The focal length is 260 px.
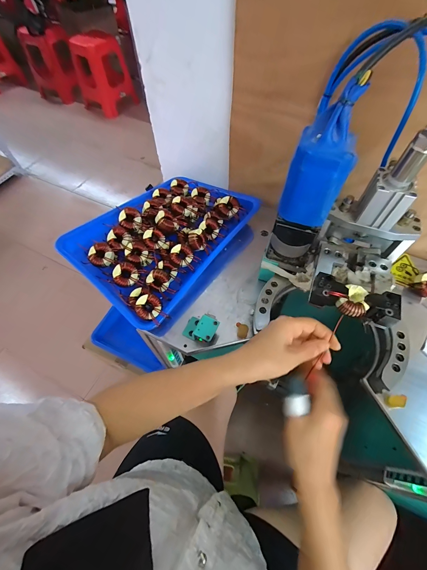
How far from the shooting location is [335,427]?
31.1cm

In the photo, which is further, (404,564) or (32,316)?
(32,316)

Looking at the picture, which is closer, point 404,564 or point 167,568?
point 167,568

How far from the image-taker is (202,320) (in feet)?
1.29

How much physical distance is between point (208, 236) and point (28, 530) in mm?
423

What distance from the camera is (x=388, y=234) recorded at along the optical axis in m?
0.35

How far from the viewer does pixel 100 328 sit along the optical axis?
2.562ft

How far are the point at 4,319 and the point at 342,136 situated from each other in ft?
5.87

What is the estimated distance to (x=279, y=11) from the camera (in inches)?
12.39

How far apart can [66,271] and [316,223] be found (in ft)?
5.45

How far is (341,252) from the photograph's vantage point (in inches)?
14.54

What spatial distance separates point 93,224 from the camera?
50.0cm

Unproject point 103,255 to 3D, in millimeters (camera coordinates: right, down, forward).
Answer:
(-185, -50, 433)

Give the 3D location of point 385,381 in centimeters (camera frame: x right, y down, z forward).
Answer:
(23.1, 12.9, 34.4)

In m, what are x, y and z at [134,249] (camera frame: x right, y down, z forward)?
(-0.140, -0.063, 0.455)

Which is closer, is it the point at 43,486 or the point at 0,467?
the point at 0,467

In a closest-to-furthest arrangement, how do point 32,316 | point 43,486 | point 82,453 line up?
point 43,486 → point 82,453 → point 32,316

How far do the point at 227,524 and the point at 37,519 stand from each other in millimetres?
271

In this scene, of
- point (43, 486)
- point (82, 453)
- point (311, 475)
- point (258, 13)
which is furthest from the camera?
point (258, 13)

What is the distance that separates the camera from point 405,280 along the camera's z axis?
46.2 cm

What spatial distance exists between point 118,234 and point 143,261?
0.215ft

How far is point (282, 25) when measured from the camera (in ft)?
1.06

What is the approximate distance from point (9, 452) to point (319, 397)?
12.44 inches
